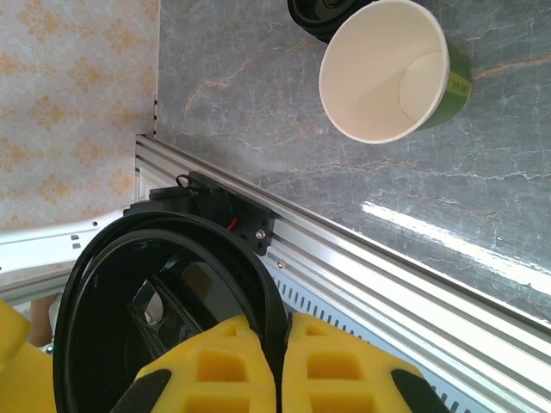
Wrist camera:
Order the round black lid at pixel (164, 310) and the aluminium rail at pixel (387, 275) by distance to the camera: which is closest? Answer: round black lid
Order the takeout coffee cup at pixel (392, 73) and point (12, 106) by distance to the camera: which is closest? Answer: takeout coffee cup at pixel (392, 73)
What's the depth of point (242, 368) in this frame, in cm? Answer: 7.1
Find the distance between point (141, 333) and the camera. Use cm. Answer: 13.1
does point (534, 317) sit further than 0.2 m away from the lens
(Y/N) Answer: Y
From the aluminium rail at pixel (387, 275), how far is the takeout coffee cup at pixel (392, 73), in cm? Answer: 20.1
